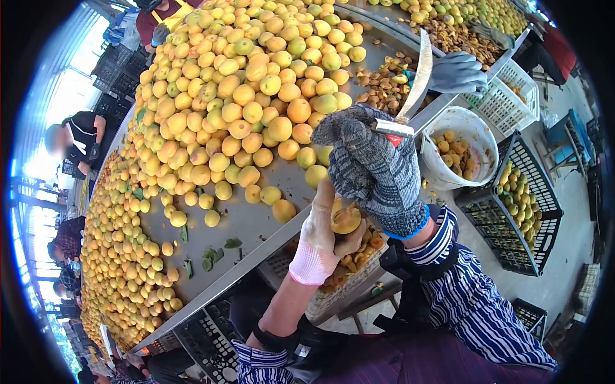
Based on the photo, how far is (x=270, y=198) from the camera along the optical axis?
37.6cm

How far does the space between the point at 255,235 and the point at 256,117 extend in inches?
9.76

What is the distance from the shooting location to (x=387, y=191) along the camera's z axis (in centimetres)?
13.7

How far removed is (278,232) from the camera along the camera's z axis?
1.145 ft

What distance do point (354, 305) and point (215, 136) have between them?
0.75 metres

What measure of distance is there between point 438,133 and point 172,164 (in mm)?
925

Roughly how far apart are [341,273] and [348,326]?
290 mm

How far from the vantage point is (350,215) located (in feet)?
0.77

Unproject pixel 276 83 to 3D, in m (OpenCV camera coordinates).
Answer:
(-0.074, -0.229, 0.341)

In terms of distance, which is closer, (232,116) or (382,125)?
(382,125)

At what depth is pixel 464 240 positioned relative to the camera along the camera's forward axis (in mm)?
645

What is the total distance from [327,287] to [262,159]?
55.5 centimetres

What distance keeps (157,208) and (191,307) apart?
1.143 ft

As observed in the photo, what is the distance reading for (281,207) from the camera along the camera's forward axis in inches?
14.27

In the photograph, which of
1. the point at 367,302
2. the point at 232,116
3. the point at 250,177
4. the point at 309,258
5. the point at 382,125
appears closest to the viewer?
the point at 382,125

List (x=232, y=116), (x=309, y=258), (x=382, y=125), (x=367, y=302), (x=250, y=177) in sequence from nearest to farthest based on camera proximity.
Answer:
(x=382, y=125)
(x=309, y=258)
(x=232, y=116)
(x=250, y=177)
(x=367, y=302)

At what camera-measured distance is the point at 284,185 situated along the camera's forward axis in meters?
0.41

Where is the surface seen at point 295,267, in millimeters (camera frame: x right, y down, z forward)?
(-21, 84, 230)

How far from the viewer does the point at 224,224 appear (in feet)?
1.41

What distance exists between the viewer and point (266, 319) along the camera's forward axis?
238mm

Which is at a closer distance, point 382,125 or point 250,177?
point 382,125

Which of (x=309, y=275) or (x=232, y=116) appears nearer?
(x=309, y=275)

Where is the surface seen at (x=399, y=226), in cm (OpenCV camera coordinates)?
(8.1, 2.6, 17.1)
